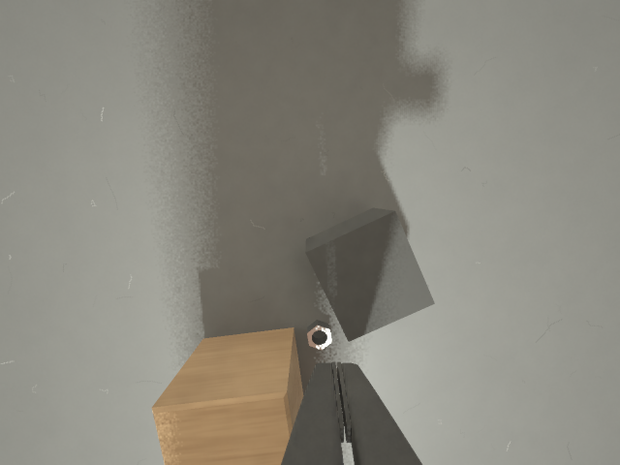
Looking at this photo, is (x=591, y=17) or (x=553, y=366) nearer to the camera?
(x=591, y=17)

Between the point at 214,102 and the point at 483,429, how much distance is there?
9.59 inches

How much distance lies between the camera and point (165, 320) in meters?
0.147

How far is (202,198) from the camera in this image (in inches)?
5.44

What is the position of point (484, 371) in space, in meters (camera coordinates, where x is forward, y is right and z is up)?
(0.153, 0.103, -0.082)

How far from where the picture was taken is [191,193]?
0.138 m

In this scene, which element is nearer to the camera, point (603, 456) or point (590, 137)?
point (590, 137)

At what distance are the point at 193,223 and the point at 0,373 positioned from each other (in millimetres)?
146

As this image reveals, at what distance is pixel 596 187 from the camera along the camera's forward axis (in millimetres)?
139

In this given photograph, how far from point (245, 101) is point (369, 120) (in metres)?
0.064

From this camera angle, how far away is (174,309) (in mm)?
146

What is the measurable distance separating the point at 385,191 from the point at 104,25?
0.163 meters

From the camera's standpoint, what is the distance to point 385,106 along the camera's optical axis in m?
0.133

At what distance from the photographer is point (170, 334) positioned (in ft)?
0.486

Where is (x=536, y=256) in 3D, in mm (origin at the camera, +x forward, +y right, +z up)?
(144, 126, -13)

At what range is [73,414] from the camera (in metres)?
0.154

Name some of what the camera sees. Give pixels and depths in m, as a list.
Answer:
- cube [232, 401]: 0.097 m
- nut [319, 341]: 0.146 m
- block [368, 271]: 0.107 m
